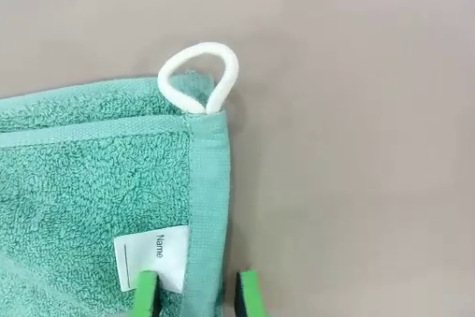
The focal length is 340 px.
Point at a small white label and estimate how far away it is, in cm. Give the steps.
Location: (160, 251)
Opposite edges: (116, 259), (186, 259)
Apparent span = 186 − 116 = 70 px
Real span ≈ 3.0 cm
Distance from the camera = focal length × real span ÷ apparent span = 340 × 3.0 ÷ 70 = 14.6 cm
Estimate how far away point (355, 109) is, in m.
0.137
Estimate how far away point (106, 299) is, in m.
0.149
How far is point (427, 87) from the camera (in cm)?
13.1
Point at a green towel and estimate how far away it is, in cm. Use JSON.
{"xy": [14, 192], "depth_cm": 14.4}
